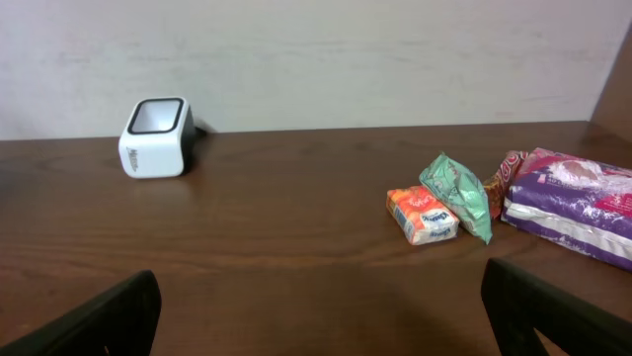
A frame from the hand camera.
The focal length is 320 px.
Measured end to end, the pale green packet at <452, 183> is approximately 10 centimeters.
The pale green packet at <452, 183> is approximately 4 centimeters in width.
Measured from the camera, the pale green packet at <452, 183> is 36 centimeters away.
